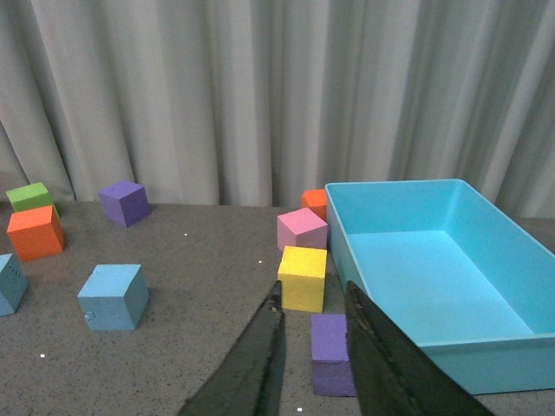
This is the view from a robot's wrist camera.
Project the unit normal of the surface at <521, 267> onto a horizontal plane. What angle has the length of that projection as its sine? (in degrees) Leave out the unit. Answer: 86
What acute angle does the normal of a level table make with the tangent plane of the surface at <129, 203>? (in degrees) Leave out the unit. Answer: 3
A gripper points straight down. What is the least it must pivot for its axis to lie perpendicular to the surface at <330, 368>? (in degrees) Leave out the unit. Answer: 89
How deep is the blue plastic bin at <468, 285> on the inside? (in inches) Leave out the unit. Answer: 3.7
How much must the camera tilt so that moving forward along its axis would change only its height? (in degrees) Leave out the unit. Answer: 60
